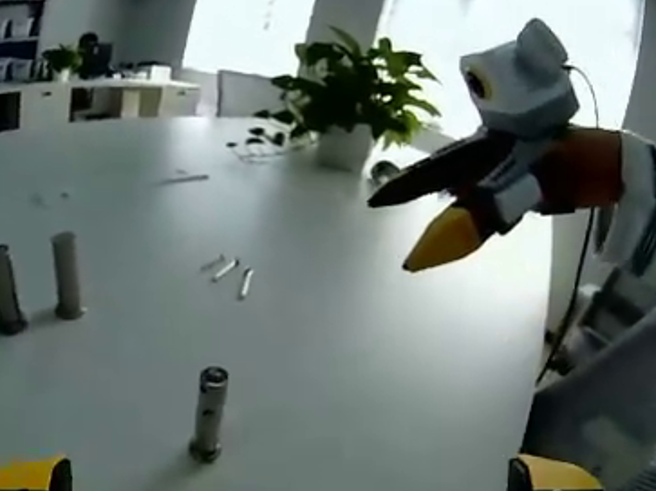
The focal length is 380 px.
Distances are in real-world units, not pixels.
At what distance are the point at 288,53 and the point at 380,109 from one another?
274.7 centimetres

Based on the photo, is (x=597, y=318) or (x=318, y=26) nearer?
(x=597, y=318)

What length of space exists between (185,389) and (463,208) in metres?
0.20

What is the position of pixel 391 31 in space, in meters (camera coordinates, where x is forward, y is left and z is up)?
(2.492, -0.497, 1.582)

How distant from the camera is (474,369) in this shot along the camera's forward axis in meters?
0.33

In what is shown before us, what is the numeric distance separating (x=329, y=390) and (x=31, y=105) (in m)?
2.91

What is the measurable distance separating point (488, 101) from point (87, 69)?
3.75 meters

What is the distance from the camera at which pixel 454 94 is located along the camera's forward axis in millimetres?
2353

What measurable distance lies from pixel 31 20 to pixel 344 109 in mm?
4929

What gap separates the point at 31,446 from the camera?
14.0 cm

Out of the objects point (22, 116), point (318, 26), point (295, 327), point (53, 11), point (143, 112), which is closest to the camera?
point (295, 327)

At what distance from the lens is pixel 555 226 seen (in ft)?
6.86

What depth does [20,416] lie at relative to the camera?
153mm

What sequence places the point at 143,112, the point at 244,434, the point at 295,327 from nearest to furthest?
the point at 244,434 → the point at 295,327 → the point at 143,112

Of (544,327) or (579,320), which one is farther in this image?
(579,320)

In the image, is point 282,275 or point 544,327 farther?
point 544,327

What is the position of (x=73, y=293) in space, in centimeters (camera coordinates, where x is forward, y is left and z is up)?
(23.6, 18.6, -3.0)

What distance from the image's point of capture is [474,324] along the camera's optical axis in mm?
412

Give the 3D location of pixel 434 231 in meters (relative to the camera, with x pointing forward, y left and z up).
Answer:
(0.205, -0.058, 0.008)

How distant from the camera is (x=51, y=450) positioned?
0.475 ft

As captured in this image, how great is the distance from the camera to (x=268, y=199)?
0.59m

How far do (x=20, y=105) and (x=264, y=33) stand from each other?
7.358ft

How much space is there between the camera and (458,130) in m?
2.40
